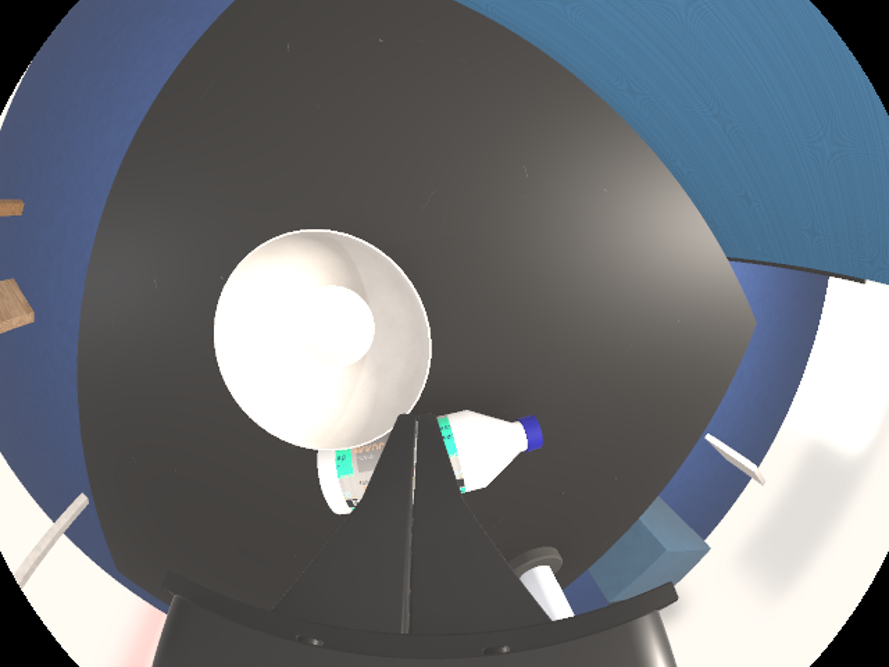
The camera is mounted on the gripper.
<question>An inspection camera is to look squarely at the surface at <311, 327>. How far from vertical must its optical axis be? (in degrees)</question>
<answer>0 deg</answer>
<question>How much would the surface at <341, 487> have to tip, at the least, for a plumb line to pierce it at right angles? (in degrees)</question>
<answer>22 deg</answer>
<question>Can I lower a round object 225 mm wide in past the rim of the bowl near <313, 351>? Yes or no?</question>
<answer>no</answer>
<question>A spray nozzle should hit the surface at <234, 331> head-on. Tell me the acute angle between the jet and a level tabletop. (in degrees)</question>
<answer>17 deg</answer>
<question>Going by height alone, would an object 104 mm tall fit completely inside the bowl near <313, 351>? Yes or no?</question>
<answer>no</answer>
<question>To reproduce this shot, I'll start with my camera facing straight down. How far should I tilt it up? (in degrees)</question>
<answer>17 deg</answer>
